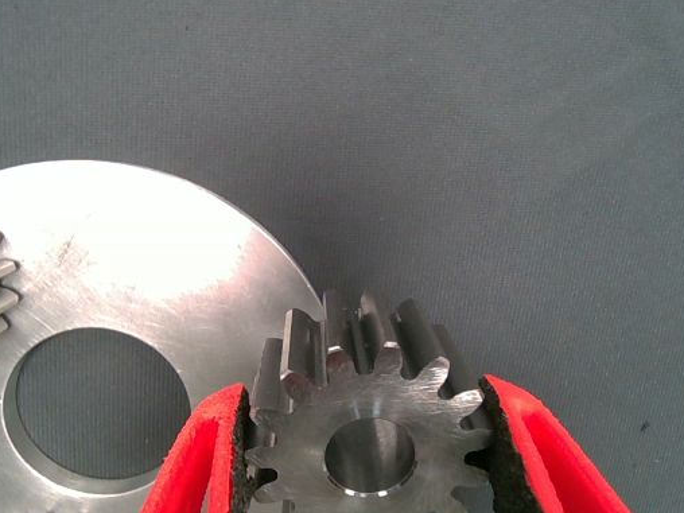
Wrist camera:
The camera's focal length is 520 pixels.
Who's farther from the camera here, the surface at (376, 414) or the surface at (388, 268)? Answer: surface at (388, 268)
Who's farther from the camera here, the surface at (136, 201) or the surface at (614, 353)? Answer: surface at (614, 353)
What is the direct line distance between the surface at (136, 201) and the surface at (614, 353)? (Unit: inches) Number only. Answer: 5.7
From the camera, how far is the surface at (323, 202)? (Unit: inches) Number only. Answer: 5.5
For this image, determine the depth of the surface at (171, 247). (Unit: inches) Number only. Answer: 5.2
